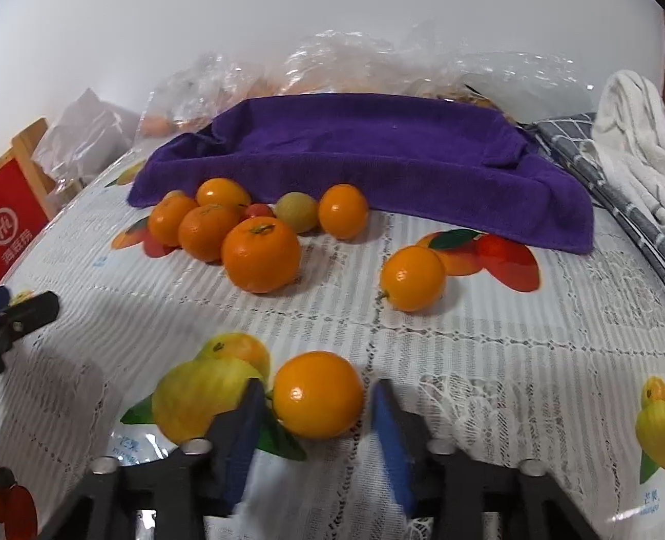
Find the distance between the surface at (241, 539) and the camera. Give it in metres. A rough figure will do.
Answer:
around 0.08 m
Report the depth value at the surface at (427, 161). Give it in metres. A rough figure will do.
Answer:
around 0.20 m
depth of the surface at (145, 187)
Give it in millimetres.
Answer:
around 254 mm
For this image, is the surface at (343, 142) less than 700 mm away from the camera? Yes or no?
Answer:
yes
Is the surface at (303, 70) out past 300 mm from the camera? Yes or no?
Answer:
yes
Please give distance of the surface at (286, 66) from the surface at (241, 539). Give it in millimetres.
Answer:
around 509 mm
